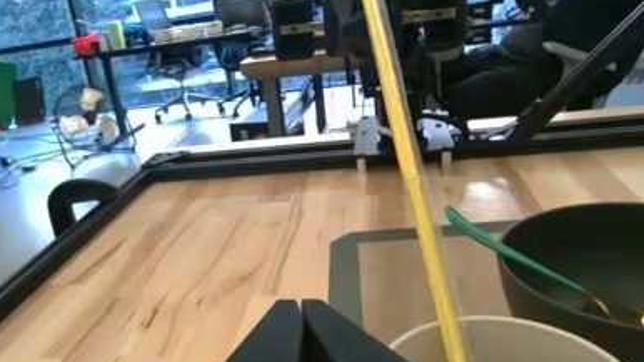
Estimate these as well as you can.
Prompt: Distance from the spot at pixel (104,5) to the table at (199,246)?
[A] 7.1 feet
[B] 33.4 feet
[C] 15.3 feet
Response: [C]

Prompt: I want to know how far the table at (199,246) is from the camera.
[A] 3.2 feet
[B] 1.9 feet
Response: [B]

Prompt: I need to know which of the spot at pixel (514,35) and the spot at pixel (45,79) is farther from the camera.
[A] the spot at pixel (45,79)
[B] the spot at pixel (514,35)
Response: [A]

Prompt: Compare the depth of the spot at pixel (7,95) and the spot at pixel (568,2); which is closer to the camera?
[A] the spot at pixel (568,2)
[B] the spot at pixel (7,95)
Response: [A]

